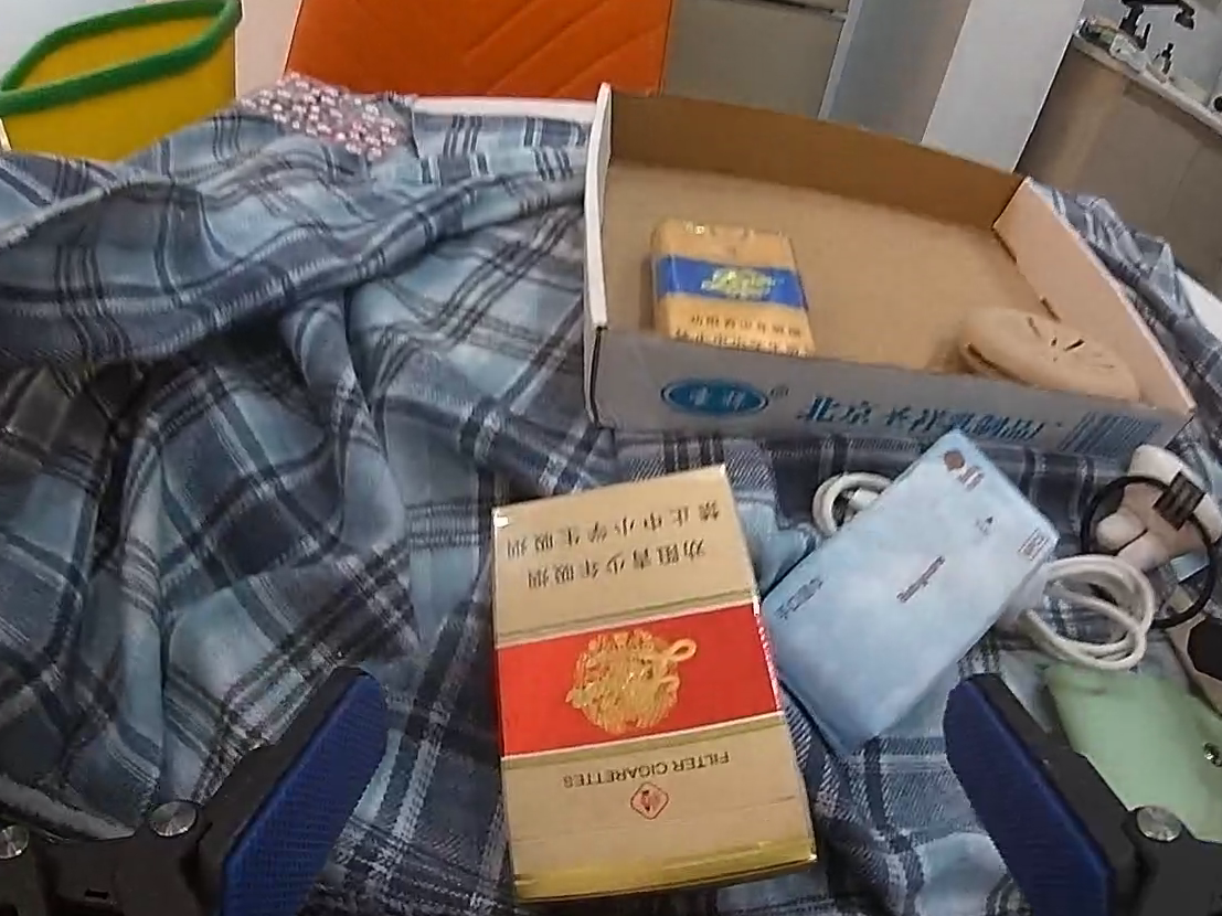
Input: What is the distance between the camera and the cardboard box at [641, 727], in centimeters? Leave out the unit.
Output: 12.0
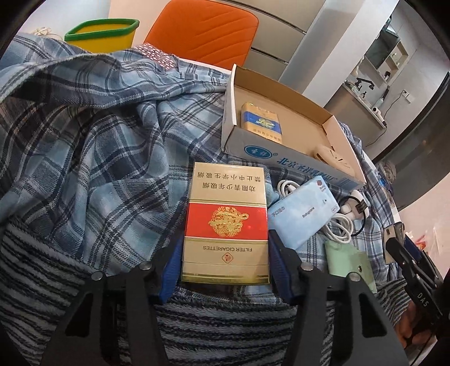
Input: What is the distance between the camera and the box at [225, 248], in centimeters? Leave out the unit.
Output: 10.3
